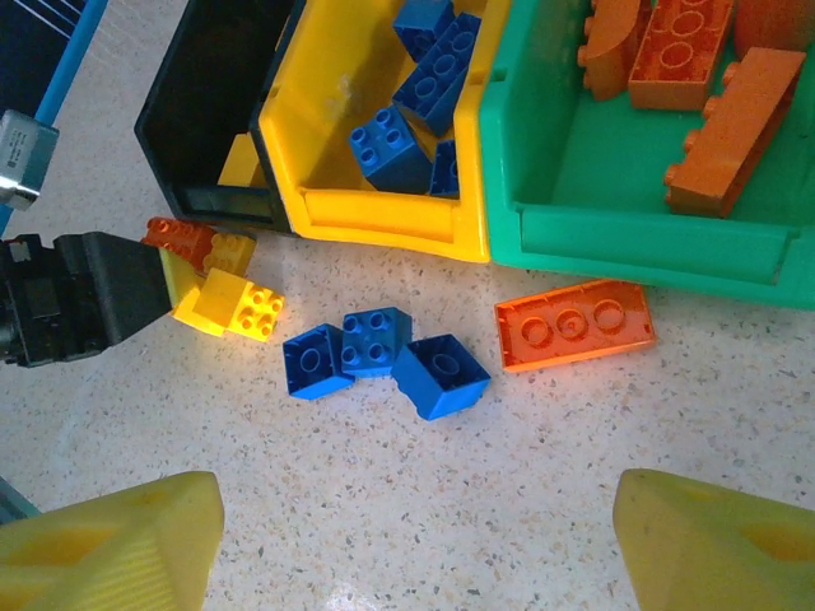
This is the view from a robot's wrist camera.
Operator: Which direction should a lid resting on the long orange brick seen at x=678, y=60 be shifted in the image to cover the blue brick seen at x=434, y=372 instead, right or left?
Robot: left
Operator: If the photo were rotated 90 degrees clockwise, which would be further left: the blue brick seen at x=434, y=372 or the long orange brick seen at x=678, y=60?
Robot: the blue brick
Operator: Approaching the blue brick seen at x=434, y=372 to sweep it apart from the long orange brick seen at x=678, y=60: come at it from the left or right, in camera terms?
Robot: right
